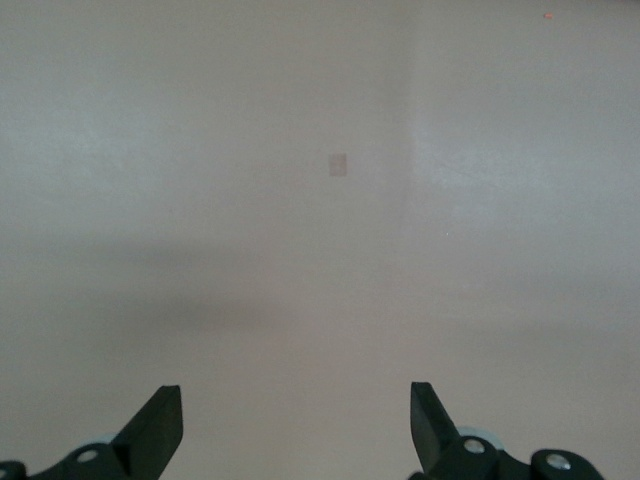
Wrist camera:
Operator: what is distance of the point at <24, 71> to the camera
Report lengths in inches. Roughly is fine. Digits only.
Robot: 20
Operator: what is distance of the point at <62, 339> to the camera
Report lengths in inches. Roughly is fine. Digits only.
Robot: 21
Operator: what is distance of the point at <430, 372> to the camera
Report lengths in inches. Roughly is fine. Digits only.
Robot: 22
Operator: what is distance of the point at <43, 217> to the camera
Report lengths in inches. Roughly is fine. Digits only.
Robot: 20
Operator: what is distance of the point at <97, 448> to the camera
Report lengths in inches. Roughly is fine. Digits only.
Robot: 4
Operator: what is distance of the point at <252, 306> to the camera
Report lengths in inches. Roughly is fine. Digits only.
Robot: 21
